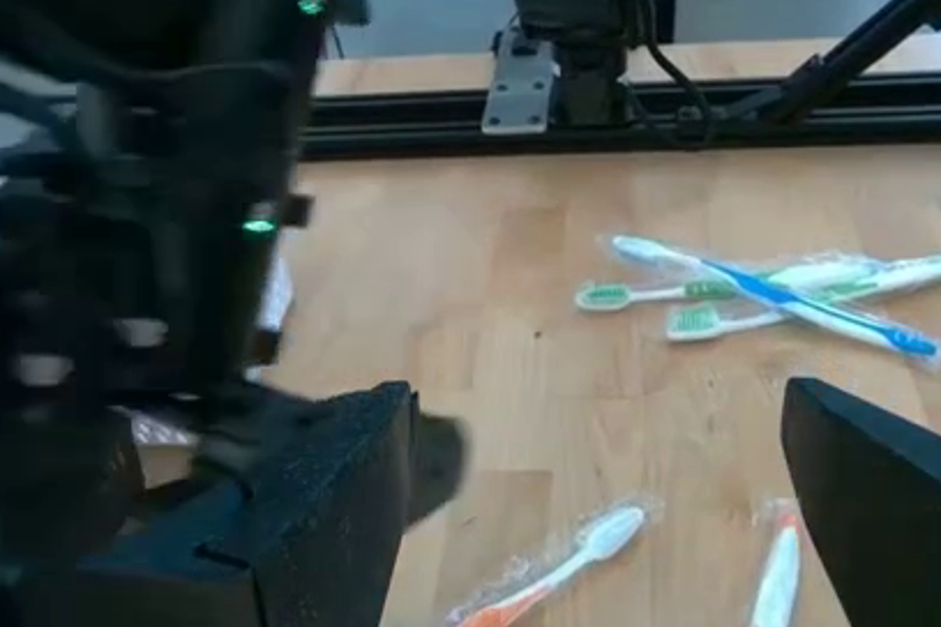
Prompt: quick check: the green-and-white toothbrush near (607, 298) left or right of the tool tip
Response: right

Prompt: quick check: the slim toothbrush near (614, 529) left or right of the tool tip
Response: right

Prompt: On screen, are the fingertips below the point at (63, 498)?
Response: No

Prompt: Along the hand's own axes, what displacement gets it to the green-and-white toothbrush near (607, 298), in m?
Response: 0.038 right, then 0.112 down, then 0.324 forward

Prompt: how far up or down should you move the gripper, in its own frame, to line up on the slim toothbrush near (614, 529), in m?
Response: 0.167 down

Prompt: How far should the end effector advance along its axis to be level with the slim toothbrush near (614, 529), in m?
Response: 0.180

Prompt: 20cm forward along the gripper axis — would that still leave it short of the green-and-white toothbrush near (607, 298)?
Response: Yes

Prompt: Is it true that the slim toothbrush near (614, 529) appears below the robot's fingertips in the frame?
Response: Yes

